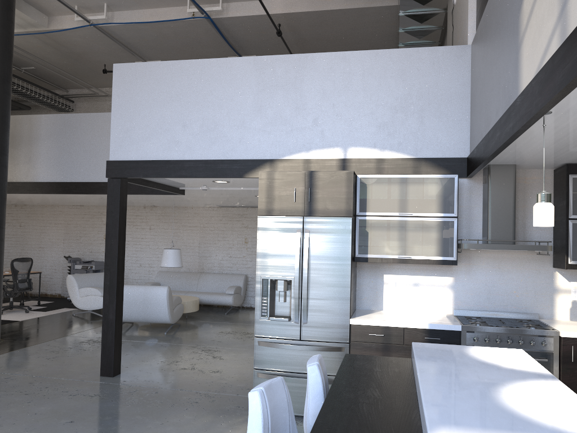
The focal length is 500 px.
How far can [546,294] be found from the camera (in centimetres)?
463

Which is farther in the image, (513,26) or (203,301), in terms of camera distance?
(203,301)

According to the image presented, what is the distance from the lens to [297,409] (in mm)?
4376

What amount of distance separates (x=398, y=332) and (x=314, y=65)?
2798mm

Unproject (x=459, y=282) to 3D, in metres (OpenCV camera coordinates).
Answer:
(1.64, 0.56, 4.79)

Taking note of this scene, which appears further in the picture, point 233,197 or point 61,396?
point 233,197

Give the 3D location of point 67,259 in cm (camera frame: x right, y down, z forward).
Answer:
(-523, 83, 1185)

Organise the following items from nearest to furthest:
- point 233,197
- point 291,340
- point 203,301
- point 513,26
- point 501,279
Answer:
point 513,26 → point 291,340 → point 501,279 → point 233,197 → point 203,301

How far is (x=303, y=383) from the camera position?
4312 mm

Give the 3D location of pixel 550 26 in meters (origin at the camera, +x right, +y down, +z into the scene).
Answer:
(1.22, -0.92, 2.33)

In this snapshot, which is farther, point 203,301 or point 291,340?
point 203,301

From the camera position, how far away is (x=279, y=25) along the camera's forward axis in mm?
8019

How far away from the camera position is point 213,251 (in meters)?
11.5

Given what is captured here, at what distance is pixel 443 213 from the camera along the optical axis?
4.51m

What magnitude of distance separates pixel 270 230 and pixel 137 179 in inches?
97.3

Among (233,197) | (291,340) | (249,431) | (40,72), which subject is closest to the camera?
(249,431)

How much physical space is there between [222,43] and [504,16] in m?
6.80

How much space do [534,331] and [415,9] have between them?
5049mm

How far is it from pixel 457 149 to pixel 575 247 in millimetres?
1353

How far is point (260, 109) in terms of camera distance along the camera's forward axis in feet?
17.3

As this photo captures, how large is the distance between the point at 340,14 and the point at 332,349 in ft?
19.0

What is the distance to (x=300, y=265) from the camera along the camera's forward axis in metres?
4.41

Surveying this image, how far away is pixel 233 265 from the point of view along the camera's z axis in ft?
37.5
